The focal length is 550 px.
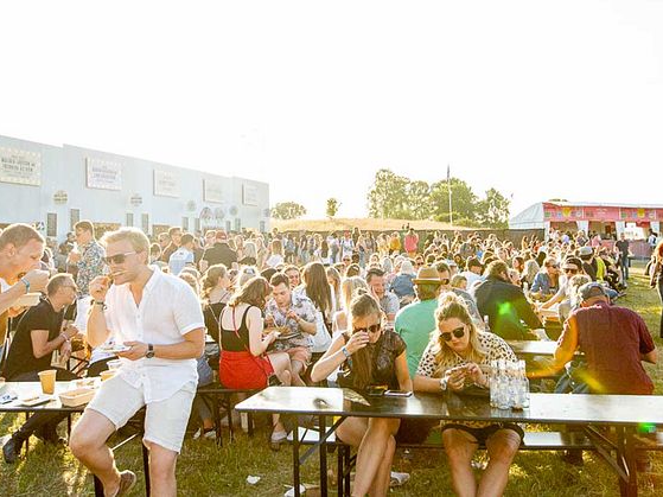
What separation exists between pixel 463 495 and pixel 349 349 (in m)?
1.07

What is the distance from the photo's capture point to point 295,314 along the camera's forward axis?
18.3 feet

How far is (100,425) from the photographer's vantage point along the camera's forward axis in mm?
3186

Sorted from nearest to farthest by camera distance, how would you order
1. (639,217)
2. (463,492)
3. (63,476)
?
(463,492)
(63,476)
(639,217)

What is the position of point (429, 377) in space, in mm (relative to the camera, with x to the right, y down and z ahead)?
(639, 838, 3559)

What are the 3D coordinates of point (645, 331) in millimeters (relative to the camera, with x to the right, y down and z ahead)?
(2317, 613, 3973)

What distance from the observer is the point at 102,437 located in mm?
3194

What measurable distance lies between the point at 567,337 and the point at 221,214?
29876mm

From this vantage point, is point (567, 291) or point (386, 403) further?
point (567, 291)

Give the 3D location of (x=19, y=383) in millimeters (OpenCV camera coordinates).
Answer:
(-2361, 1027, 4324)

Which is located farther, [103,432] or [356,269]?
[356,269]

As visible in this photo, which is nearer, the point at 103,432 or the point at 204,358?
the point at 103,432

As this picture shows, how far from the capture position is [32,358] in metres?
4.97

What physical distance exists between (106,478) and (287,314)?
2.45 metres

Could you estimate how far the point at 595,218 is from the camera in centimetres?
3063

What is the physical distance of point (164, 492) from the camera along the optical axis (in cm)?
303

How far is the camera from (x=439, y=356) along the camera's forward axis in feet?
11.8

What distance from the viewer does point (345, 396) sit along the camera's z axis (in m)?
3.44

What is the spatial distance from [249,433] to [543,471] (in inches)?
101

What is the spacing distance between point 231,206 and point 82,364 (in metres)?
28.3

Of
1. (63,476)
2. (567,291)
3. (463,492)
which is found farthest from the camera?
(567,291)

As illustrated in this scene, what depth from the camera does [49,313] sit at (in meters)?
5.02

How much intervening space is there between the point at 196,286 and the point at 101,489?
10.1ft
